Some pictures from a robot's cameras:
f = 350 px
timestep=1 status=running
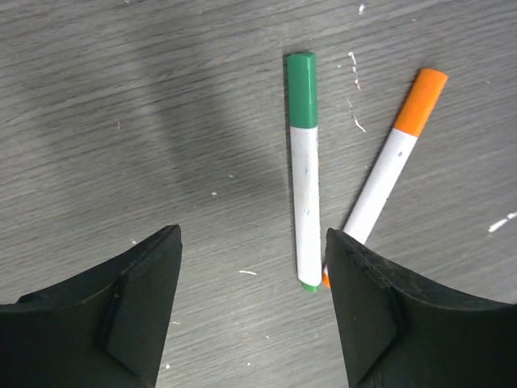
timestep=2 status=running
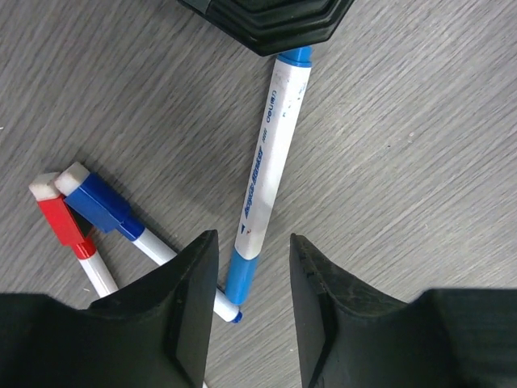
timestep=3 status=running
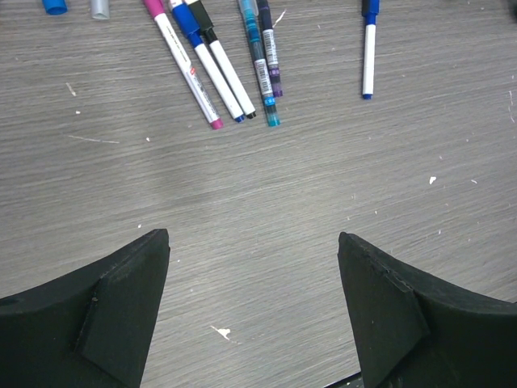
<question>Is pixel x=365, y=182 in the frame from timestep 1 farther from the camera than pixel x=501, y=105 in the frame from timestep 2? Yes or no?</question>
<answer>yes</answer>
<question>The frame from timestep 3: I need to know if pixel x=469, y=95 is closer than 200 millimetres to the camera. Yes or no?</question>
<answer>no</answer>
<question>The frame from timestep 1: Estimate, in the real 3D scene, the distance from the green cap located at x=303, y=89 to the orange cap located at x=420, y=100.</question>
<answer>about 59 millimetres</answer>
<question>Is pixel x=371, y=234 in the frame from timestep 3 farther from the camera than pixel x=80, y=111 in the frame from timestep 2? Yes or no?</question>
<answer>yes</answer>
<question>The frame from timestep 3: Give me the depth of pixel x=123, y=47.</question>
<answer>about 278 millimetres</answer>
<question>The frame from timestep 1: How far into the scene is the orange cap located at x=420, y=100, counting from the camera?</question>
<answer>about 162 millimetres</answer>
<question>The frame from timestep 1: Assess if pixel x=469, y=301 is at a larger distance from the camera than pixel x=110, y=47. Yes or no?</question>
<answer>no</answer>
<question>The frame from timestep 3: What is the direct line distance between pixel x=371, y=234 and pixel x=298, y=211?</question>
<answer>about 92 millimetres</answer>
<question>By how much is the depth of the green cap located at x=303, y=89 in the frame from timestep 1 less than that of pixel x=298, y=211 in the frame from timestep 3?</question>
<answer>194 millimetres</answer>
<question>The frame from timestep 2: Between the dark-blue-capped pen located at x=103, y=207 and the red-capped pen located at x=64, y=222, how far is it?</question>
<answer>about 19 millimetres</answer>
